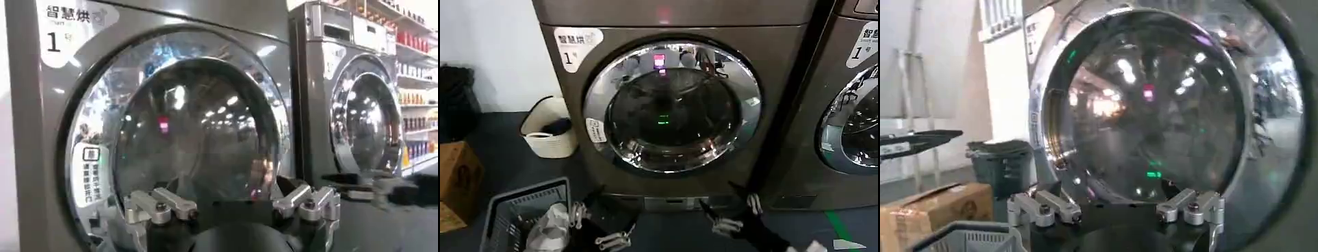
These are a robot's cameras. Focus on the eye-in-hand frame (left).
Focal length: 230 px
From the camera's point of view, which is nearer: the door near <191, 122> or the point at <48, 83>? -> The point at <48, 83>
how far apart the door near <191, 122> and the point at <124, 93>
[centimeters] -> About 16.6 cm
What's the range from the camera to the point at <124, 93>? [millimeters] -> About 407 mm
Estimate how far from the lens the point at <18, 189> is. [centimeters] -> About 36.4 cm
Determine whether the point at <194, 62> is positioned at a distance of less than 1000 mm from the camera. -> Yes
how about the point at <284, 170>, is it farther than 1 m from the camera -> No
